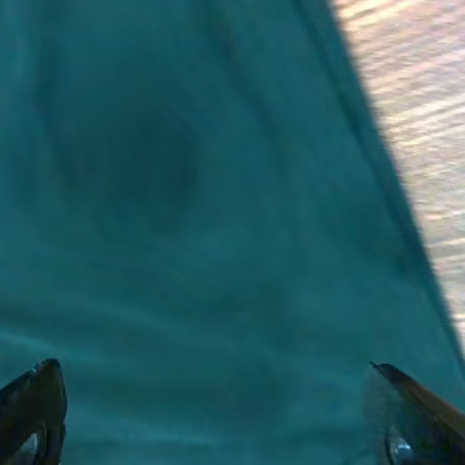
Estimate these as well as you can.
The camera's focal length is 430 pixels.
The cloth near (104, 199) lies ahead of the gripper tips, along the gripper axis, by 9.5 cm.
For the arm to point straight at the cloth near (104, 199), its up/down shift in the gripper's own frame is 0.6 cm up.
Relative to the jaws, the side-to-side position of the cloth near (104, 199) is 5.0 cm left.
